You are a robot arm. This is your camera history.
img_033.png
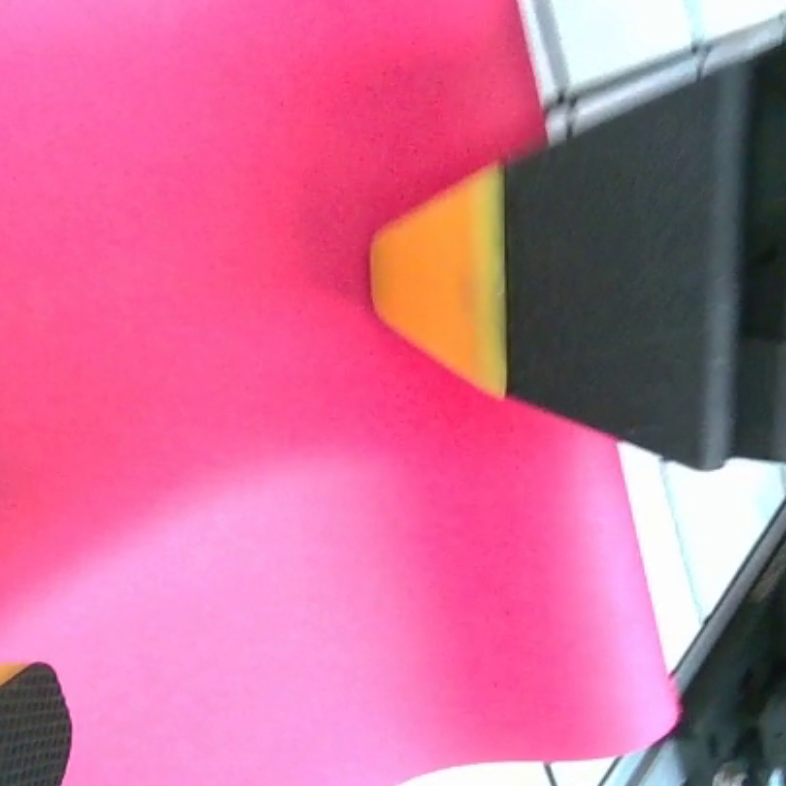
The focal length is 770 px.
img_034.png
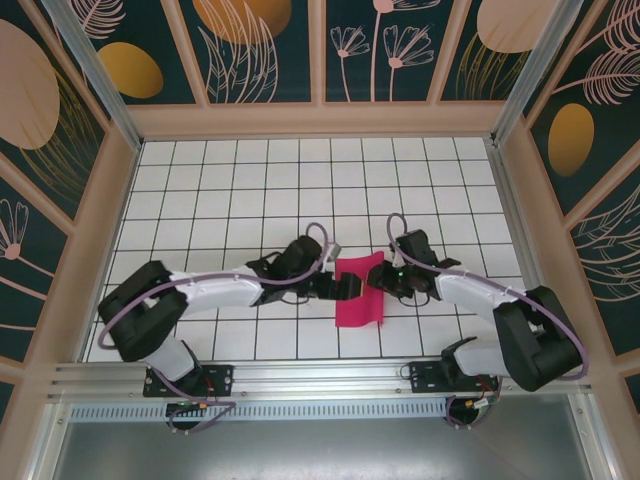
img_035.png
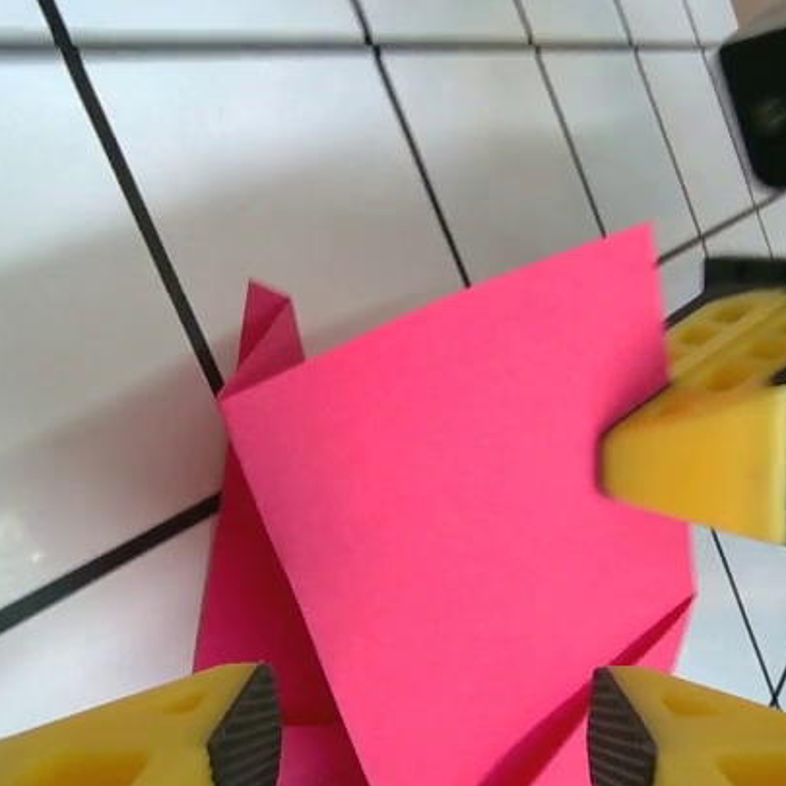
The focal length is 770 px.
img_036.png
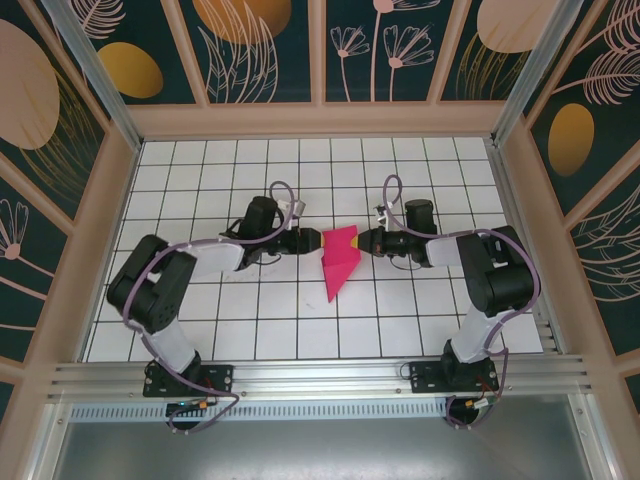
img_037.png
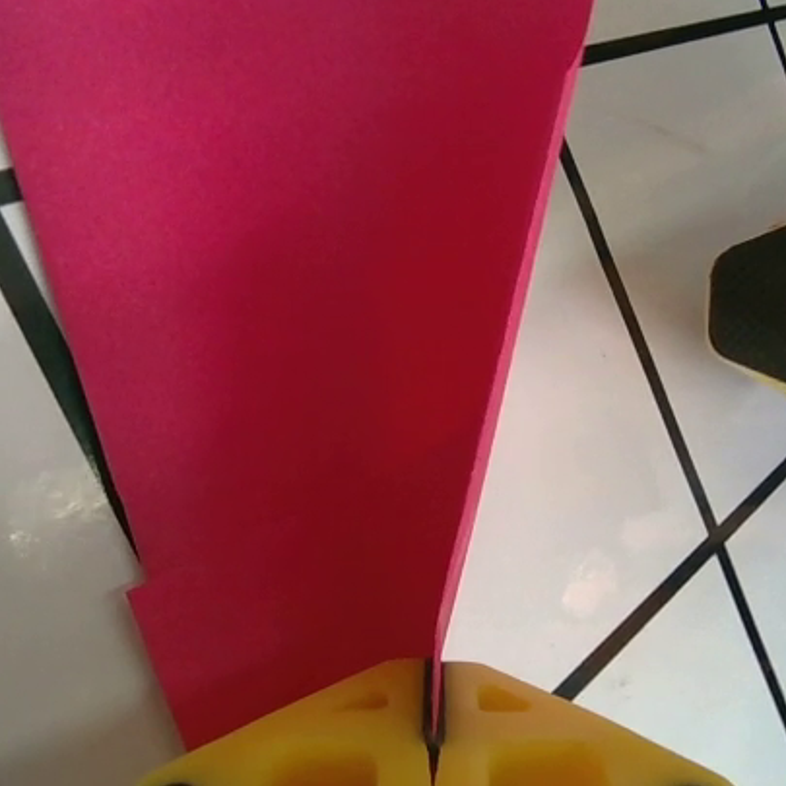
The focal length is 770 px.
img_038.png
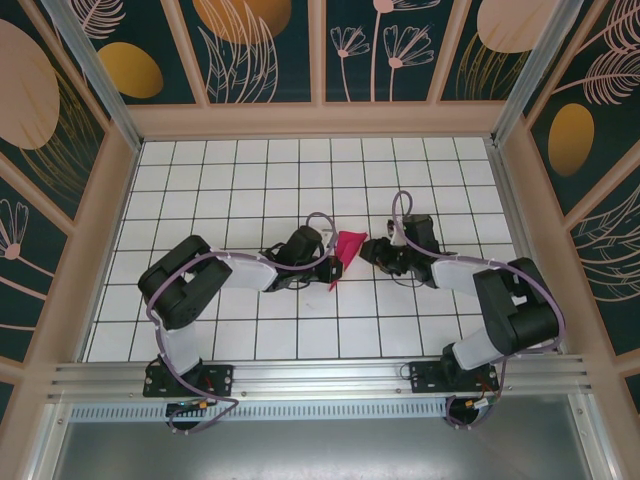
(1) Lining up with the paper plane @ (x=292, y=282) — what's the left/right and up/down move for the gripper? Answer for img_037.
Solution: Left: 0.02 metres; up: 0.04 metres
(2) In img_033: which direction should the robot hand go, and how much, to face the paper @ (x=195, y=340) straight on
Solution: Left: 0.05 metres; up: 0.02 metres
